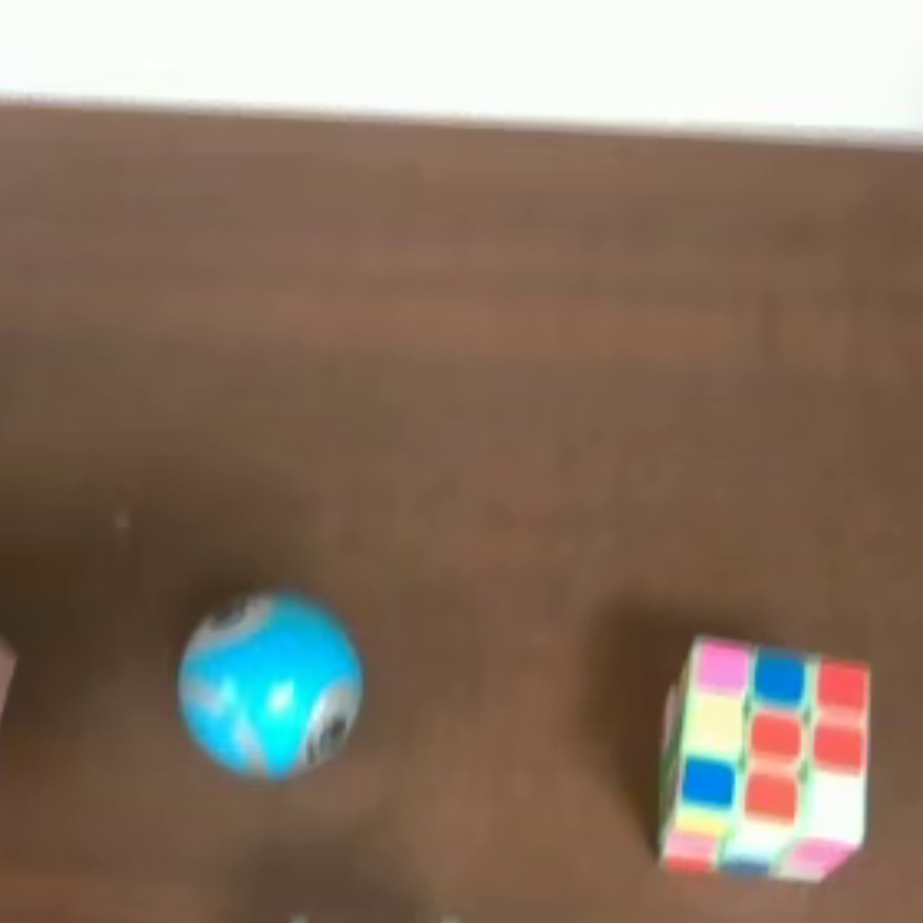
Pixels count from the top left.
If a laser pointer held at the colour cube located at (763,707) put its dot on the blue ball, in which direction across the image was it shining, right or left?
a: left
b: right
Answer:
a
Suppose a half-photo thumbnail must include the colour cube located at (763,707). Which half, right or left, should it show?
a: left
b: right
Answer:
b
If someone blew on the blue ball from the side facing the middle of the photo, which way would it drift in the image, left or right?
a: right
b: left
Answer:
b
